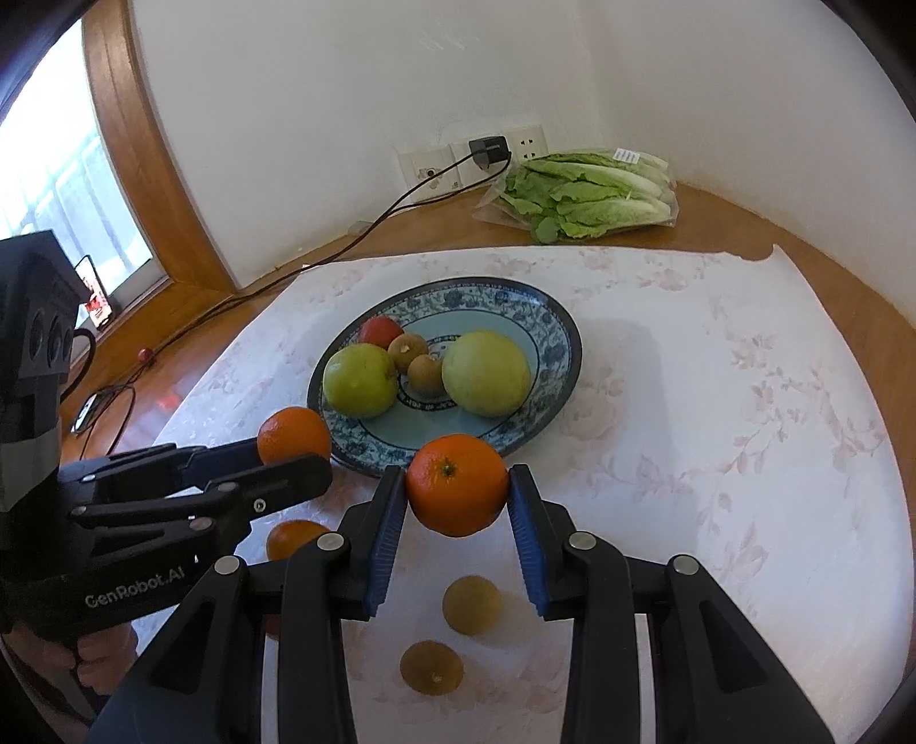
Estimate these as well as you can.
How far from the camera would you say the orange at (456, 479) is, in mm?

106

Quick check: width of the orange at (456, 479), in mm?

33

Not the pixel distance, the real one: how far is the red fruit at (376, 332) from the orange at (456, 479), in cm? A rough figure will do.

15

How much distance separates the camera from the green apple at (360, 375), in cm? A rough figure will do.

18

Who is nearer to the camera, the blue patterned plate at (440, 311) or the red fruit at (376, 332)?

red fruit

